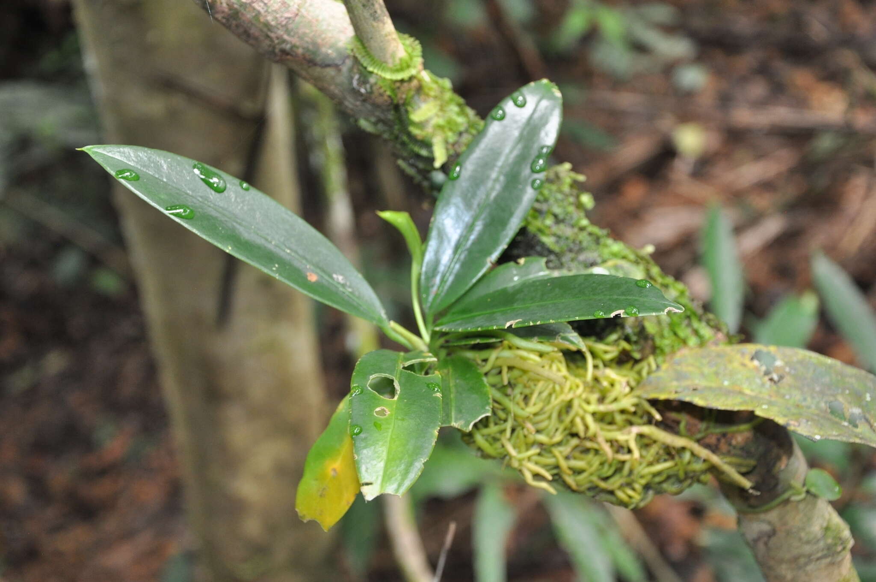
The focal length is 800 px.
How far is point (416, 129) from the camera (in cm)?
25.8
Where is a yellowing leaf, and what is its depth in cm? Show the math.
Location: (329, 474)
Endpoints: (320, 523), (348, 397)
Size in the image = sqrt((348 - 320)^2 + (523 - 397)^2) = 129 px
True size ≈ 3.9 cm
Depth = focal length * true size / size in the image = 800 * 3.9 / 129 = 24.2 cm
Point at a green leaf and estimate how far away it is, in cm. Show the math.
Location: (243, 224)
Endpoints: (90, 146), (385, 311)
Size in the image = sqrt((385 - 90)^2 + (311 - 146)^2) = 338 px
True size ≈ 10.1 cm
Depth = focal length * true size / size in the image = 800 * 10.1 / 338 = 23.9 cm
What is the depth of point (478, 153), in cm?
26.0
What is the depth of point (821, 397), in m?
0.241
